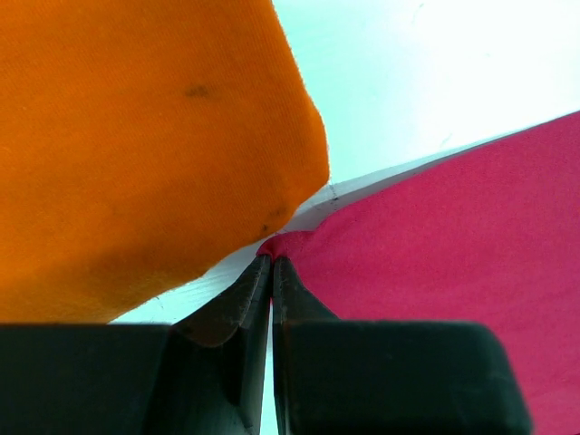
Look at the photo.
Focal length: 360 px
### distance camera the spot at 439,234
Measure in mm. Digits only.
176

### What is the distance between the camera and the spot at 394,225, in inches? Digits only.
6.7

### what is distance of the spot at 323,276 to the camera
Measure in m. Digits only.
0.170

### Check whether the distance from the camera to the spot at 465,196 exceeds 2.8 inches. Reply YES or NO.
YES

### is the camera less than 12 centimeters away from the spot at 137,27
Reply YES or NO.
YES

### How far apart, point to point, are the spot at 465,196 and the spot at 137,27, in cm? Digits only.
16.0

